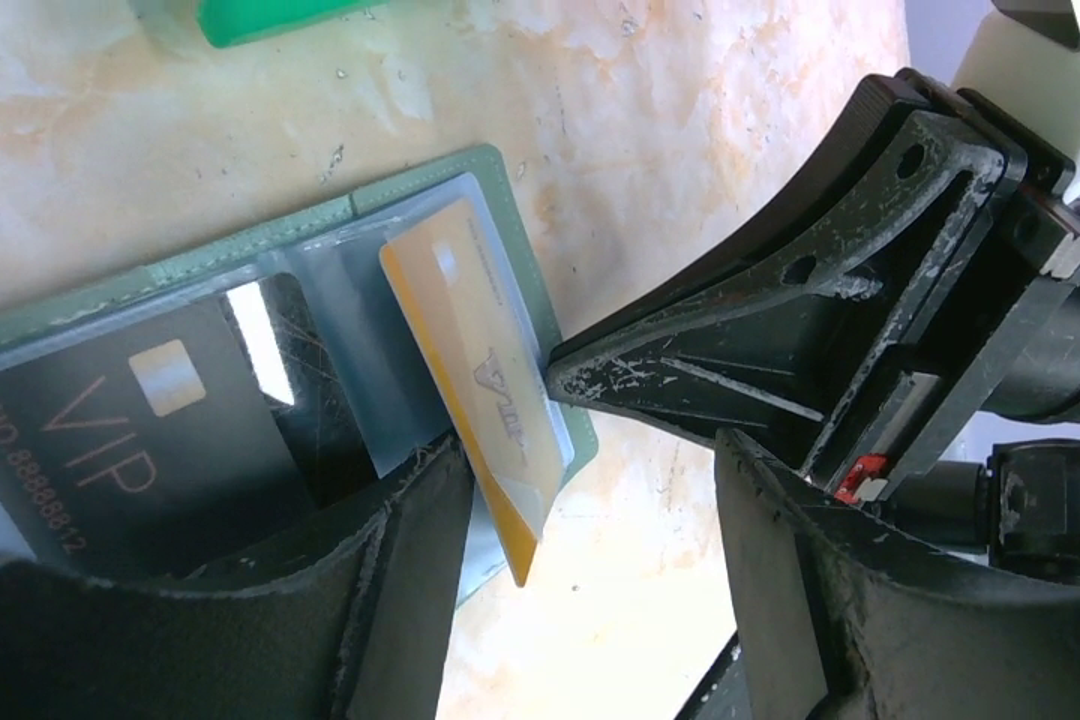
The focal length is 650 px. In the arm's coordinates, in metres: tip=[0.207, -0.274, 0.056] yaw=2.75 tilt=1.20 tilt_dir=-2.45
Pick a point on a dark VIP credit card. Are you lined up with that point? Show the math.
Dark VIP credit card: pixel (164, 438)
Where the gripper would land, going straight down: (520, 442)
Gap right in the picture ≈ -0.077 m
Gap up in the picture ≈ 0.002 m
Picture right, in the arm's axes = (cos(yaw), sin(yaw)) = (cos(2.75), sin(2.75)) = (-0.924, 0.382)
Picture up, in the arm's axes = (-sin(yaw), cos(yaw)) = (-0.382, -0.924)
Move = gap right × picture right + gap up × picture up = -0.077 × (-0.924, 0.382) + 0.002 × (-0.382, -0.924) = (0.070, -0.031) m
Target = tip + move = (0.207, -0.274) + (0.070, -0.031) = (0.277, -0.305) m
Distance to move = √(0.070² + (-0.031)²) = 0.077 m
Lined up (within 0.02 m)? 0.077 ≥ 0.02, so no
